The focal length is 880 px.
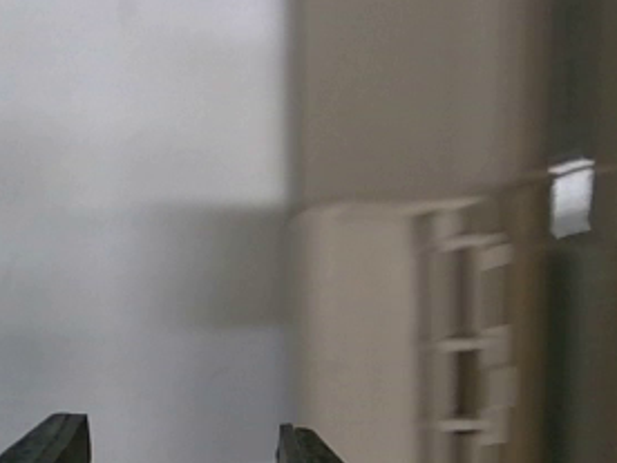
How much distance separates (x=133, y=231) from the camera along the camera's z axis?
0.868 ft

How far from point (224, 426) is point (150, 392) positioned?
1.21 inches

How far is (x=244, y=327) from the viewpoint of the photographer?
290 millimetres

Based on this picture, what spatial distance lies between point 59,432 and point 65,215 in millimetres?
134

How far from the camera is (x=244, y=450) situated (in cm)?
29.1

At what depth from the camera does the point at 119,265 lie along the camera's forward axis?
262 mm

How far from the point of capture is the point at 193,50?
27.6cm

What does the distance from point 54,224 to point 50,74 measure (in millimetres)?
42

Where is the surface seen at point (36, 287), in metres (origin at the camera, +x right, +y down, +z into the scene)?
(-0.078, 0.016, 0.246)

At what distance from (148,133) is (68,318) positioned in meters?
0.06

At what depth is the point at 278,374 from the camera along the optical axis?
298 mm

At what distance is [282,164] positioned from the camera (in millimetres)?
297

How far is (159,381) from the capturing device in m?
0.27

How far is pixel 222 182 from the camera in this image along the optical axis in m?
0.28

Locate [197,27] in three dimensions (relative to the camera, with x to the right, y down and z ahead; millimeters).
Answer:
(-35, -62, 277)

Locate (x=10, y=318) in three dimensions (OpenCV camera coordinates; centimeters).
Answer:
(-8.5, 2.4, 24.1)
